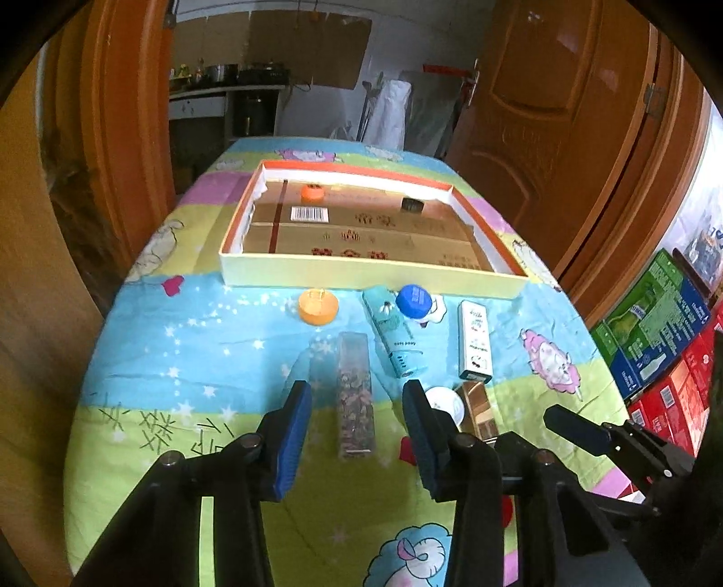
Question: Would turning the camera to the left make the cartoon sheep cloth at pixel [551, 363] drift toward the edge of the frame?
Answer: yes

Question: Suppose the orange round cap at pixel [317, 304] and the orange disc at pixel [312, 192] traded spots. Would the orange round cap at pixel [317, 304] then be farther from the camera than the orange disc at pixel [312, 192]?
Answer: yes

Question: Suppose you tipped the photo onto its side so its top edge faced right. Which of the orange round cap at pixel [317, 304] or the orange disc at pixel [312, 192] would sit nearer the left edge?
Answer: the orange round cap

